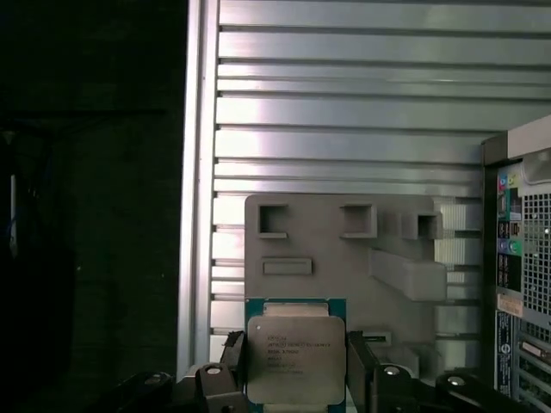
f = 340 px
depth from camera for the flat silver square cpu near (296, 343)
Report lengths in meters.
0.15 m
Does the camera see the surface at (295, 368) from a shorter distance than the grey plastic tray near (318, 237)? Return a boolean.
true
Depth reading at the surface at (373, 15)? Report lengths in meters.
0.40 m
depth from camera for the surface at (34, 21)
Report lengths in meters.
1.24 m
I'd like the distance from the camera to the surface at (48, 188). Report lengths in meters.
1.23 m
